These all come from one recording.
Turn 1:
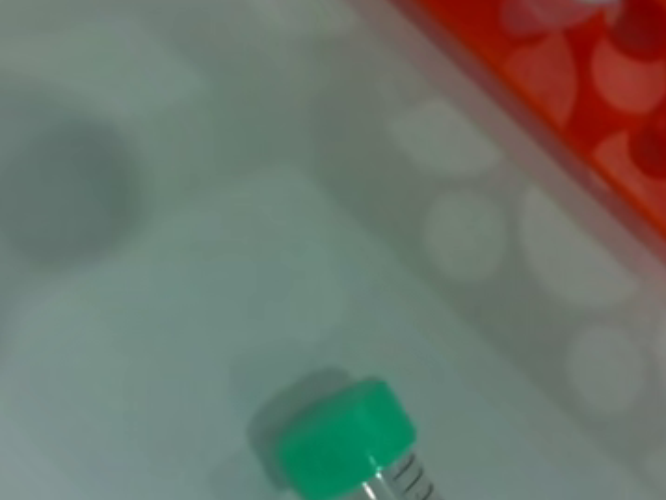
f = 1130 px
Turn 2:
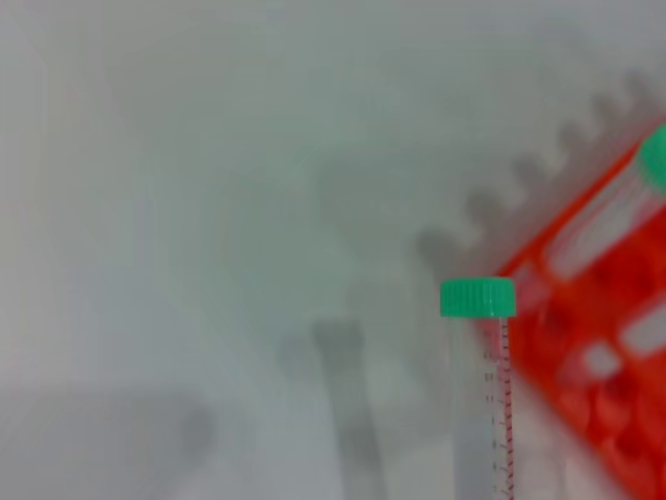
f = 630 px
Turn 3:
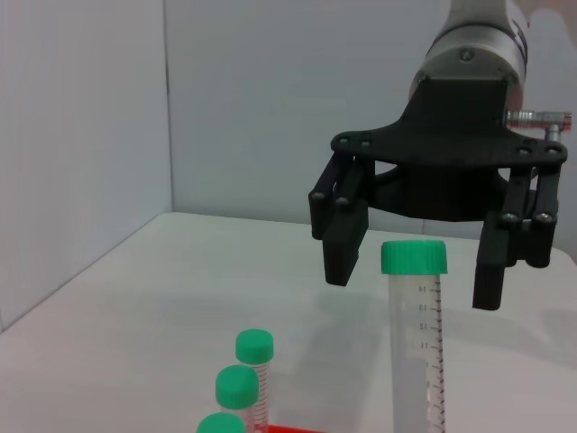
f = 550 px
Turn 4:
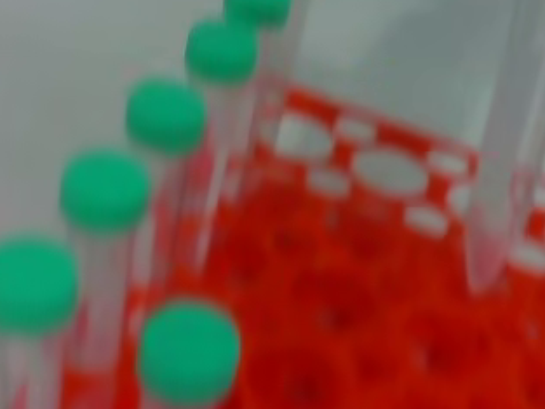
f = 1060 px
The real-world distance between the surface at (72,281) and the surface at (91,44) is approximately 0.294 metres.
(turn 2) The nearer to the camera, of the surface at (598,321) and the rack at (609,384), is the surface at (598,321).
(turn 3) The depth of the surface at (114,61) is 0.661 metres.
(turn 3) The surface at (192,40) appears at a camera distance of 0.782 metres.
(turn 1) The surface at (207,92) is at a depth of 0.193 metres.
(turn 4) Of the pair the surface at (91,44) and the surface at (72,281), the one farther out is the surface at (91,44).
